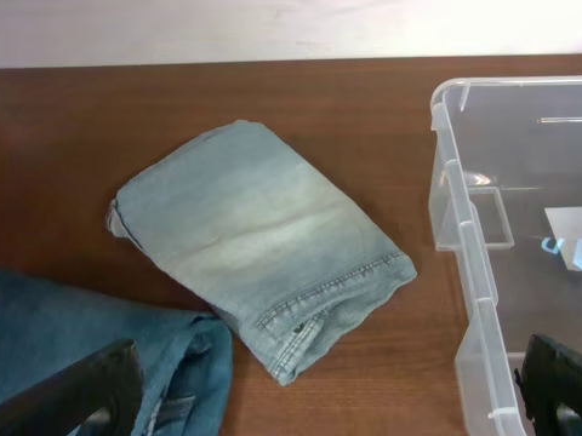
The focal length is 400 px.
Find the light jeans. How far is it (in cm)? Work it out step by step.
Position in the image: (244, 224)
Endpoints: (166, 158), (355, 327)
Size in the image = sqrt((355 - 166)^2 + (327 - 158)^2) = 254 px
Real size ≈ 24.2 cm
Depth = focal length * real size / size in the image = 400 * 24.2 / 254 = 38.1 cm
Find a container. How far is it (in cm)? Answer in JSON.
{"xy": [575, 195], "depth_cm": 41.3}
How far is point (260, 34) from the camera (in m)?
0.533
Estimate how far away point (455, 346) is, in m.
0.338
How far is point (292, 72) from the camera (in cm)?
54.9
